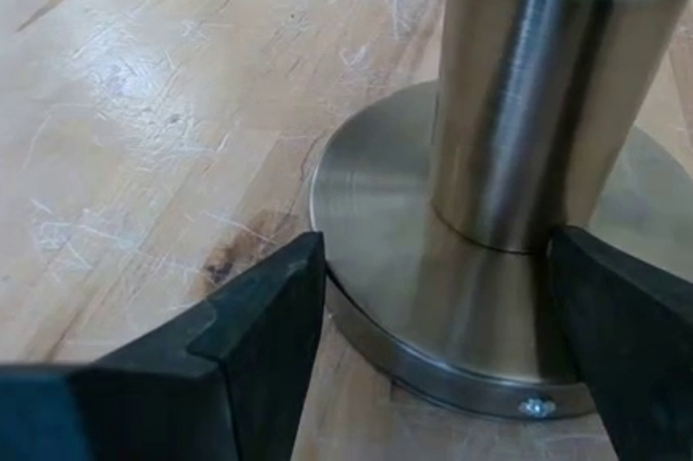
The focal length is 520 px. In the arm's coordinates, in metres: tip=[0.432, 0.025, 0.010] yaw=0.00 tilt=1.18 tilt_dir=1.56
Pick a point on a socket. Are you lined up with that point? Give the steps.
Socket: at (561, 112)
Spot straight below the gripper: (439, 266)
Gap right in the picture ~ 0.017 m
Gap up in the picture ~ 0.003 m
Picture right, in the arm's axes = (cos(yaw), sin(yaw)) = (cos(0.00), sin(0.00)) = (1.000, 0.000)
Picture up, in the arm's axes = (-sin(yaw), cos(yaw)) = (0.000, 1.000)
Move = gap right * picture right + gap up * picture up = 0.017 * (1.000, 0.000) + 0.003 * (0.000, 1.000) = (0.017, 0.003) m
Target = tip + move = (0.432, 0.025) + (0.017, 0.003) = (0.449, 0.028) m
Length of the move = sqrt(0.017**2 + 0.003**2) = 0.017 m
Lined up (within 0.02 m)? 0.017 < 0.02, so yes
